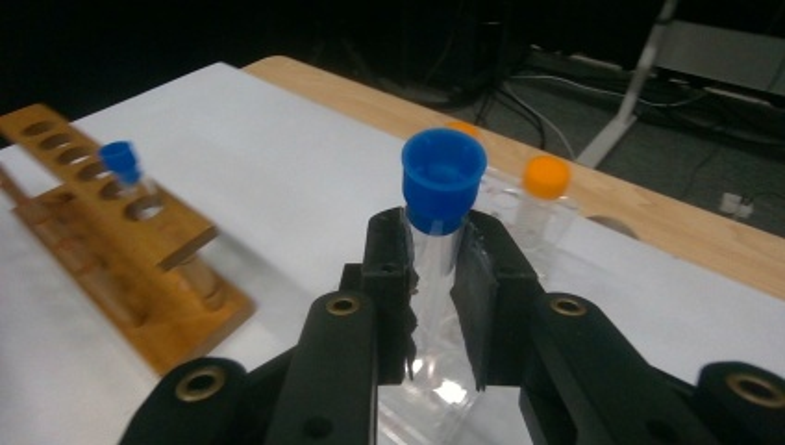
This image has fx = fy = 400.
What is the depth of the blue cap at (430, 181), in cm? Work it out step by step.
Real size ≈ 1.2 cm
Edge pixels: (404, 181), (478, 181)
Size in pixels = 478 − 404 = 74 px
Depth = focal length × real size / size in pixels = 400 × 1.2 / 74 = 6.5 cm
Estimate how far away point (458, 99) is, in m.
1.683
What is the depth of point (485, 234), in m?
0.089
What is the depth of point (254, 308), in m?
0.278
